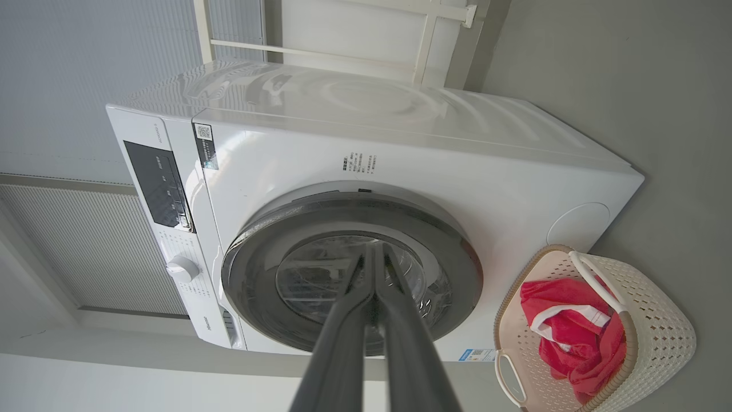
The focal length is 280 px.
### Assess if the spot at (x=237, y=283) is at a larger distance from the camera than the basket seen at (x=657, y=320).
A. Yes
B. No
A

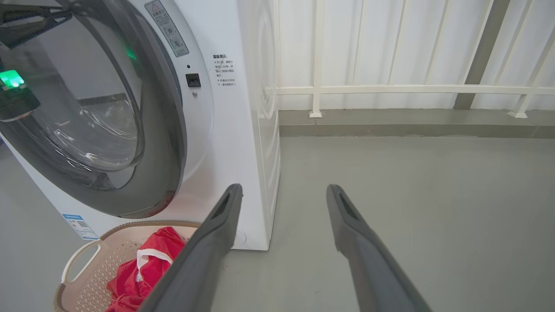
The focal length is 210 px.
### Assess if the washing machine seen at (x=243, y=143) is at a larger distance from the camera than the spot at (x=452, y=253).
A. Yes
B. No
B

